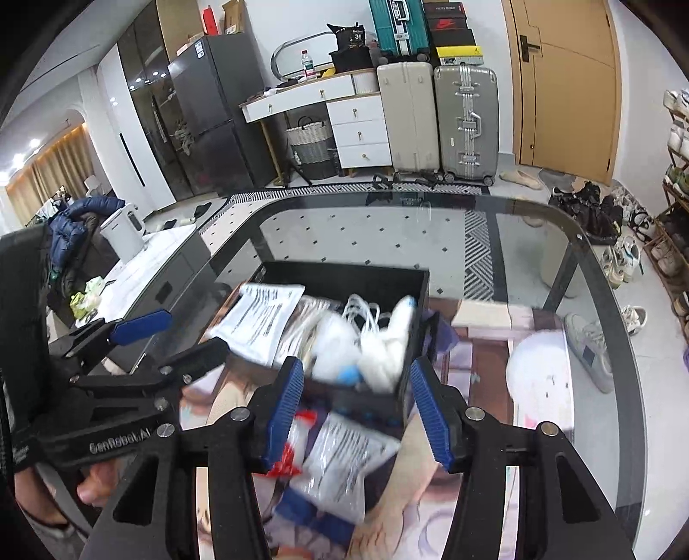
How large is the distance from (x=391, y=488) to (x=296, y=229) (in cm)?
49.6

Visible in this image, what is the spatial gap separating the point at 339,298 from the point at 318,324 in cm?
4.7

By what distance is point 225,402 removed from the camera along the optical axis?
243 mm

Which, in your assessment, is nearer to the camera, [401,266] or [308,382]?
[308,382]

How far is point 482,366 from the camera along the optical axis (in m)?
0.224

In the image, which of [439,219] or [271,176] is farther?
[271,176]

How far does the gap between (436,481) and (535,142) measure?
7.029ft

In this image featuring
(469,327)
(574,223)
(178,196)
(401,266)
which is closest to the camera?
(401,266)

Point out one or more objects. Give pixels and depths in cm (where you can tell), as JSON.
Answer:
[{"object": "clear packet", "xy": [340, 465]}, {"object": "plush toy", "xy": [388, 345], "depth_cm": 17.4}, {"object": "bin", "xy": [345, 275], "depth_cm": 25.3}, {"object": "cable", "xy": [361, 310]}, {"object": "pouch", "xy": [262, 318], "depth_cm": 22.6}]

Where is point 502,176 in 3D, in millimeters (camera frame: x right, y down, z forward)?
(924, -774, 1374)

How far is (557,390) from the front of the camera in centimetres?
18.6

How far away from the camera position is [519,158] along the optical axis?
1502 millimetres

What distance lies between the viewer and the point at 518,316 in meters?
0.252

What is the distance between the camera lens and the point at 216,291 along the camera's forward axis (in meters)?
0.418

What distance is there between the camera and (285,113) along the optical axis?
1.735 m

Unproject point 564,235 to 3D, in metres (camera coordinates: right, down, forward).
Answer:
(0.363, -0.110, 0.348)

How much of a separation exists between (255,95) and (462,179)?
1.516 m

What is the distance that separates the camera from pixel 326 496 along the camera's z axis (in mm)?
164
